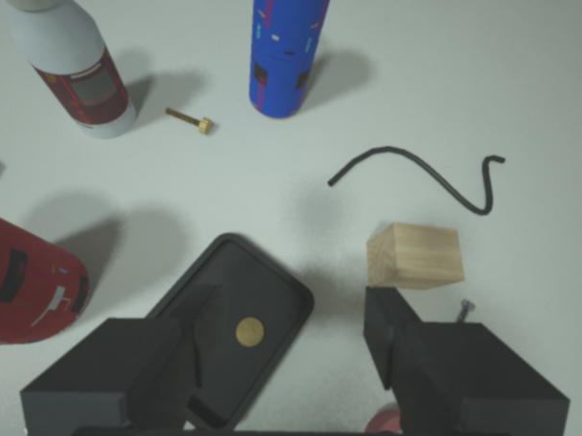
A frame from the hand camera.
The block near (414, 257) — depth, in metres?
I'd estimate 0.220 metres.

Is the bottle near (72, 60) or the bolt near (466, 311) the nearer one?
I'd say the bottle.

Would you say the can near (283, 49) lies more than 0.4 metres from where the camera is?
No

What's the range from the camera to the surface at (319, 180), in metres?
It's about 0.289 metres away.

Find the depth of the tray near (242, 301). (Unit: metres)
Estimated at 0.238 metres.

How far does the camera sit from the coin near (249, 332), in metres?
The coin near (249, 332) sits about 0.228 metres away.

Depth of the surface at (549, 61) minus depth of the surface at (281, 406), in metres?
Estimated 0.188 metres.

